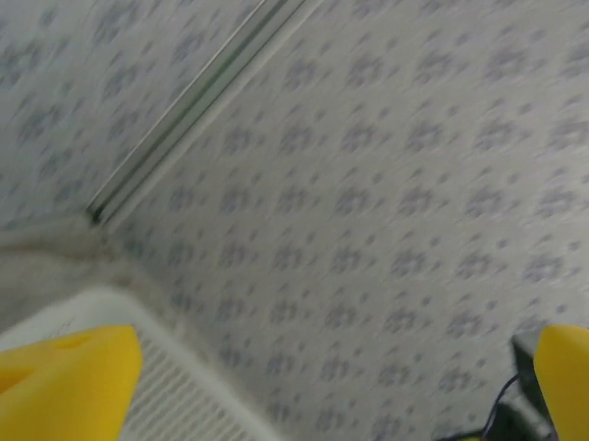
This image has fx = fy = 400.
The remaining forward travel before the fingers are even with the white basket at column 181, row 402 is 199 mm.
The horizontal and vertical correction to target the white basket at column 181, row 402 is 153 mm left and 286 mm down.
